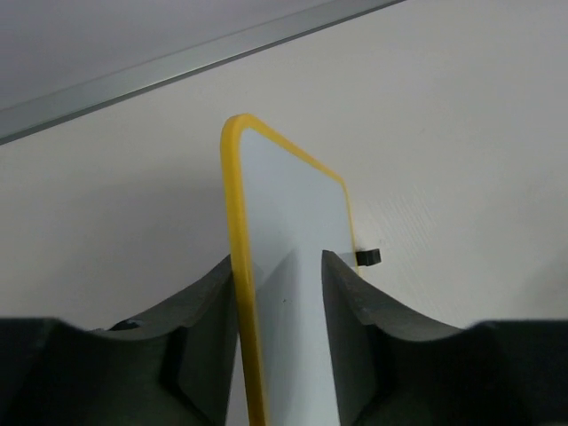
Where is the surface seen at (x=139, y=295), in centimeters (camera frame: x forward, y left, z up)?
(28.3, 11.9, -6.2)

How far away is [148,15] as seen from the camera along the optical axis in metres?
0.269

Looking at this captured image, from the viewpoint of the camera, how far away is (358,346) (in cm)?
7.2

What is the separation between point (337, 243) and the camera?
25.2cm

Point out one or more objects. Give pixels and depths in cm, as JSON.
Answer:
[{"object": "metal rail", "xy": [177, 62], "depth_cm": 32.3}, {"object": "whiteboard", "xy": [288, 213], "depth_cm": 16.2}]

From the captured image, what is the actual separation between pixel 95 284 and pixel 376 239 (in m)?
0.251

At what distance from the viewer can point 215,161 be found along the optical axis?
311 millimetres

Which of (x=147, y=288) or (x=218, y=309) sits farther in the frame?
(x=147, y=288)

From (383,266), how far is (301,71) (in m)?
0.208

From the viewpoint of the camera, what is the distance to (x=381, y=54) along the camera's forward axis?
36.7cm

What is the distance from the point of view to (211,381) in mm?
85

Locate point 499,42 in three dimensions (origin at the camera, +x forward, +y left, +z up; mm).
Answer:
(411, -255, 211)

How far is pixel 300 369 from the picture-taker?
14.1 cm

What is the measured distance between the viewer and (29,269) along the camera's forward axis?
0.267m

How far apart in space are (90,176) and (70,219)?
0.039 metres

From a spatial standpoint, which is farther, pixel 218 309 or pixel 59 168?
pixel 59 168

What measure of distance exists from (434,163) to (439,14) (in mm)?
179

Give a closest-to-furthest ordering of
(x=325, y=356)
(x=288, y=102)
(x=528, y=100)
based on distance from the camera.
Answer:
1. (x=325, y=356)
2. (x=288, y=102)
3. (x=528, y=100)
